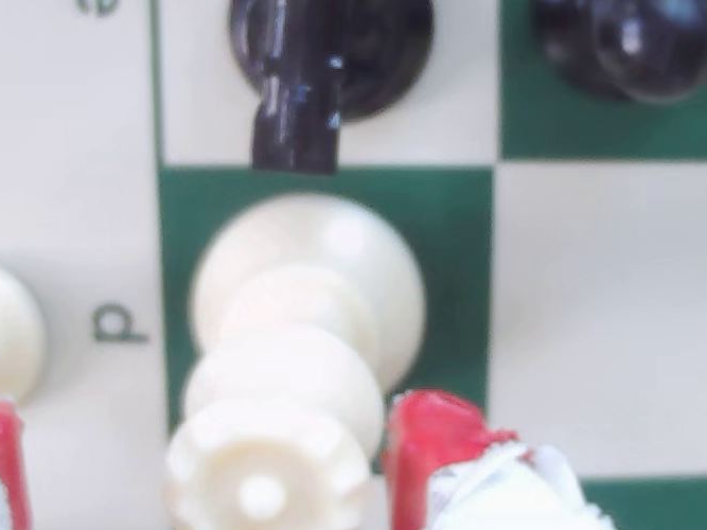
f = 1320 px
> Figure out whether point 584,218 or the cream queen at 267,491 is nearer the camera.
cream queen at 267,491
> How much distance separates the camera from point 42,525, in millimeters?
157
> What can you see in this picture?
I'm looking down at part of a green and white chessboard with white and black chess pieces on it, and red-tipped gripper fingers at the bottom edge.
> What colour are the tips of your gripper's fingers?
The tips of my gripper's fingers are red.
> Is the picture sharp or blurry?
Bright but rather blurry
> From this vantage point, how far off is point 36,219, in millimeters?
146
